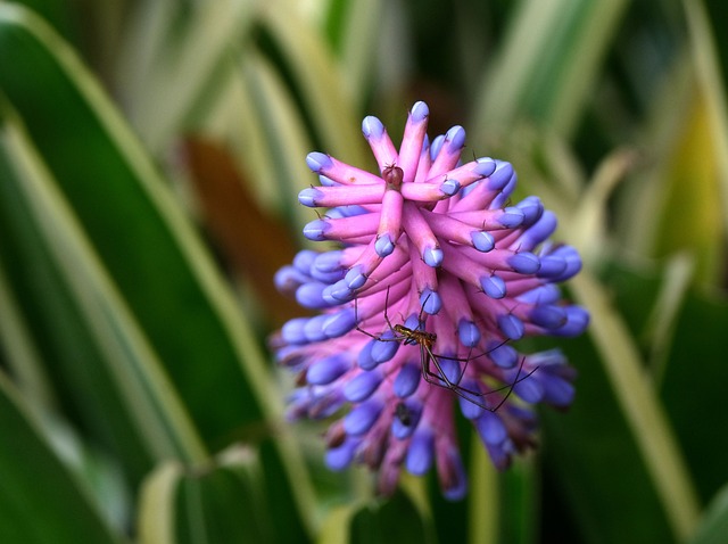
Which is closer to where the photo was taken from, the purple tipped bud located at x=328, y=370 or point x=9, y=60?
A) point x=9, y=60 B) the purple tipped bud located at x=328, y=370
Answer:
B
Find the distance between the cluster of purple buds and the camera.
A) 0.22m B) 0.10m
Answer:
A
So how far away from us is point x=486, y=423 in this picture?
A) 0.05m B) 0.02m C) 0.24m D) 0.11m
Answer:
C
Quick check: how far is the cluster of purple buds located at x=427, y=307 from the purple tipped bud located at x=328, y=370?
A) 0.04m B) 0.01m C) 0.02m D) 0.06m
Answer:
A
